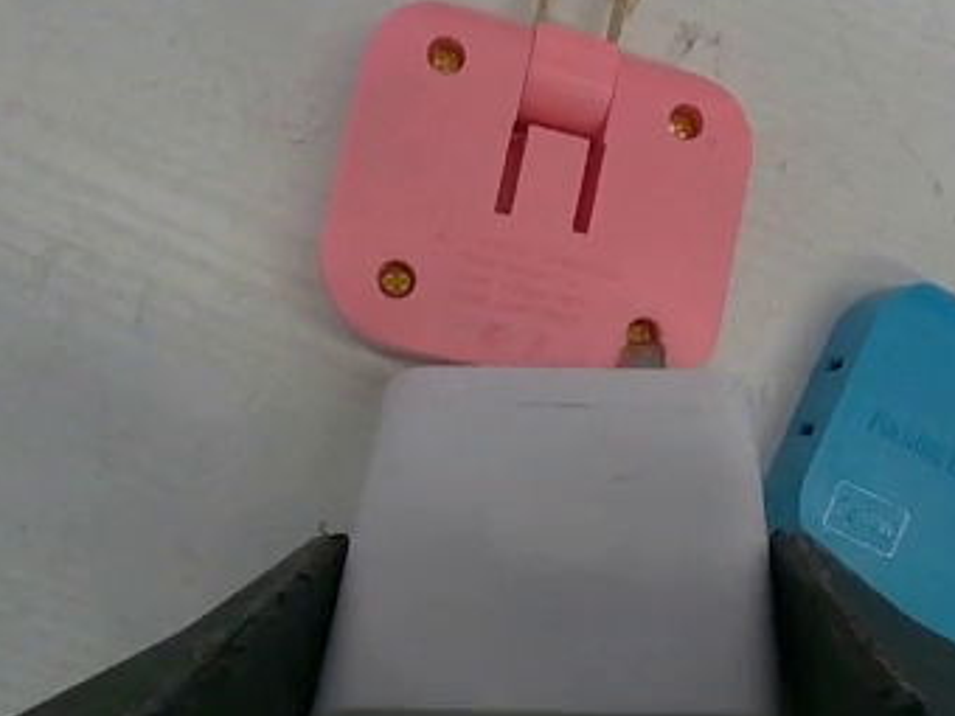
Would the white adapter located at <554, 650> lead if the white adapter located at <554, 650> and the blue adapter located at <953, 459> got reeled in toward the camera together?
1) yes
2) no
1

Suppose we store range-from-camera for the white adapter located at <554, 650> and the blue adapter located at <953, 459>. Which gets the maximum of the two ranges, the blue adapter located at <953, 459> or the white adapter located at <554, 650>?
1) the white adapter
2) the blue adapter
2

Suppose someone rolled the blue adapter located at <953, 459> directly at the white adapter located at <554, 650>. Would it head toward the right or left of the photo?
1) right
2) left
2

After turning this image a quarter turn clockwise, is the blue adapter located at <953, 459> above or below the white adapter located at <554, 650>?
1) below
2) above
1

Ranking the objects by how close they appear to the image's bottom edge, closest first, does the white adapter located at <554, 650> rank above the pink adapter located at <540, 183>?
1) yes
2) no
1

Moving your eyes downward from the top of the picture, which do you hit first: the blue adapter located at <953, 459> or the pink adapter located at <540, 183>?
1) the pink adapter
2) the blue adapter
1

